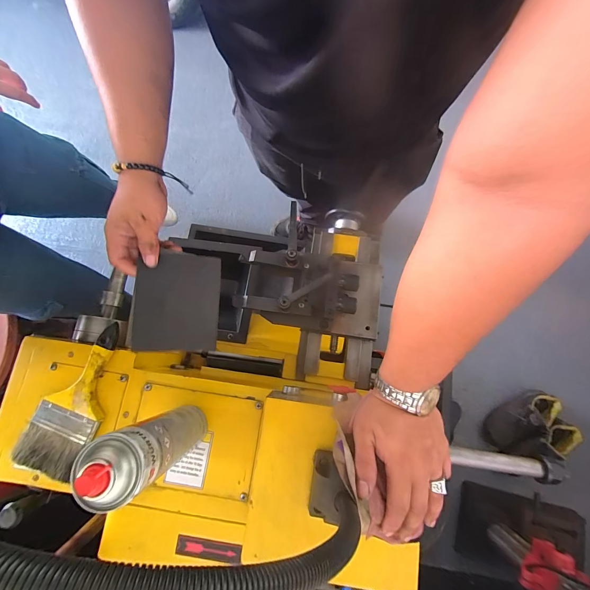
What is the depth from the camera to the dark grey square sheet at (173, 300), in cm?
41.1
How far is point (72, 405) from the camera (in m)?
0.440
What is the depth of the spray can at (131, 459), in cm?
33.7
